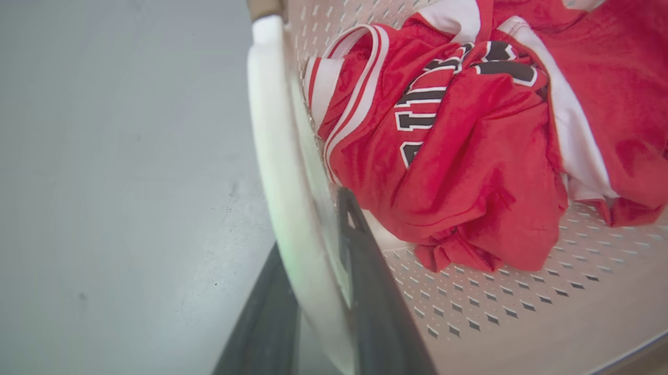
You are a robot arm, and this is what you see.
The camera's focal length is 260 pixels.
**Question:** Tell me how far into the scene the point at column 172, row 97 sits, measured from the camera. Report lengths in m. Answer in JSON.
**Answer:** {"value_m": 0.357}

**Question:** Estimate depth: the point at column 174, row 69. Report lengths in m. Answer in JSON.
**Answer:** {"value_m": 0.356}

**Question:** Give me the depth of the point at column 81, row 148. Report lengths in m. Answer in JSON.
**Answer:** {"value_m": 0.341}

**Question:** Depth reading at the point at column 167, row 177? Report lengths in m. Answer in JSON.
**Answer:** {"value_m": 0.355}

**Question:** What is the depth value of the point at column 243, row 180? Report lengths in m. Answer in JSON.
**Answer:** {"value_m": 0.364}

